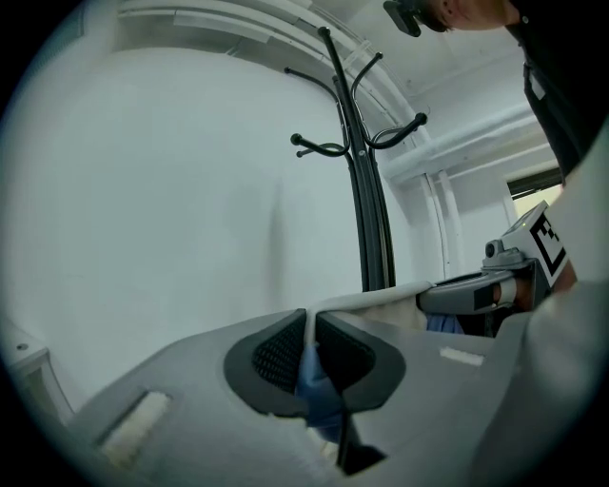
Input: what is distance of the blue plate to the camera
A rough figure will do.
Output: Not in view.
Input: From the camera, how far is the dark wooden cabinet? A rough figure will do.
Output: Dark wooden cabinet not found.
Input: Assess if the point at x=271, y=182 is at a larger distance from the camera than the point at x=289, y=111. (Y/N)
Output: N.
Input: Of the two, the coat stand and the point at x=281, y=146, which one is farther back?
Output: The point at x=281, y=146.
Input: If I'm looking through this camera, how far away is the point at x=243, y=114? A rough figure will do.
Output: 561 millimeters.
